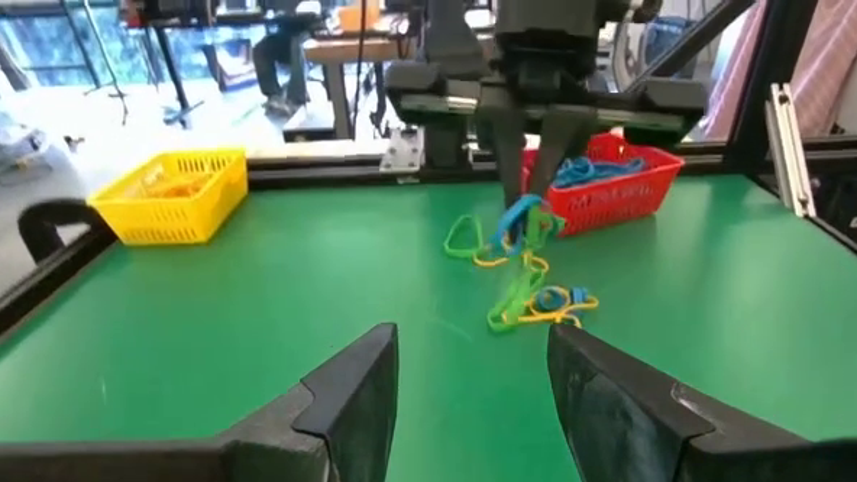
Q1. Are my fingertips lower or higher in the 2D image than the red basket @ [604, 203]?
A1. In the 2D image, the fingertips appear lower than the red basket @ [604, 203].

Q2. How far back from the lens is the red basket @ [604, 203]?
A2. 449mm or so.

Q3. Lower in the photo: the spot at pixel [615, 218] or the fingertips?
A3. In the photo, the fingertips appear lower than the spot at pixel [615, 218].

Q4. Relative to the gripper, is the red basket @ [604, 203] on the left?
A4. No.

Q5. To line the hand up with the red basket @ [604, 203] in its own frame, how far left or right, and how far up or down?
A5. Move the gripper 156mm to the right and 42mm down.

